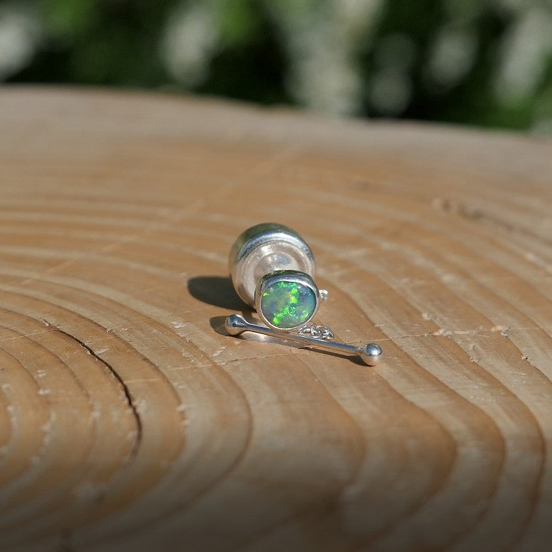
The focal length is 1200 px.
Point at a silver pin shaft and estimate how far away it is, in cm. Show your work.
Position in the image: (363, 352)
Endpoints: (224, 322), (381, 356)
Span in the image = √((381 − 224)² + (356 − 322)²) = 161 px
Physical span ≈ 1.6 cm
Depth = focal length × physical span ÷ span in the image = 1200 × 1.6 ÷ 161 = 11.9 cm
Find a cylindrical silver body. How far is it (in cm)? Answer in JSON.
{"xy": [266, 256], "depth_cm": 13.3}
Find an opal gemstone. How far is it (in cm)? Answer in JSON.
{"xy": [288, 304], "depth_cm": 12.8}
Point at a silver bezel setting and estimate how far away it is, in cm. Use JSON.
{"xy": [286, 278], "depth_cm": 12.8}
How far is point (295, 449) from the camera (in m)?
0.11
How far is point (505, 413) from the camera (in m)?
0.11
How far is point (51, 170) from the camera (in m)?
0.17
